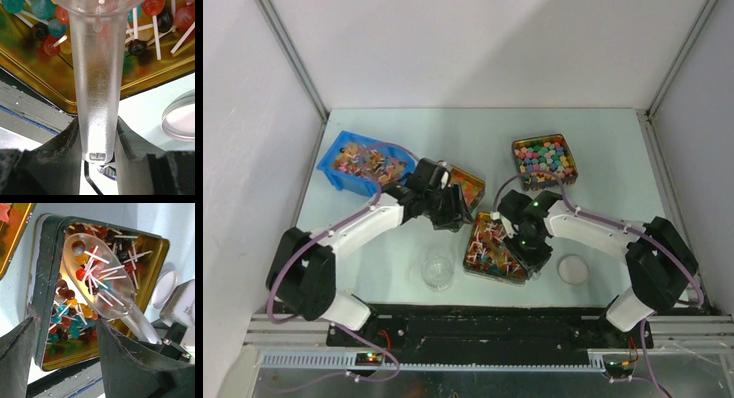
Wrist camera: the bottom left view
Relative to the camera, the candies located at (70, 322) sits at a depth of 11 inches.
A straight line from the candies located at (70, 322) to the gold tin located at (43, 280) would be 4 inches long.
The estimated depth of the gold tin located at (43, 280) from the camera is 8 inches.
Between pixel (7, 344) and pixel (150, 308), the greater distance from the camera belongs to pixel (150, 308).
Measured from the camera, the farther of pixel (140, 395) and pixel (9, 303) is pixel (9, 303).
As the crow flies, pixel (140, 395) to pixel (188, 341) is 4 inches.
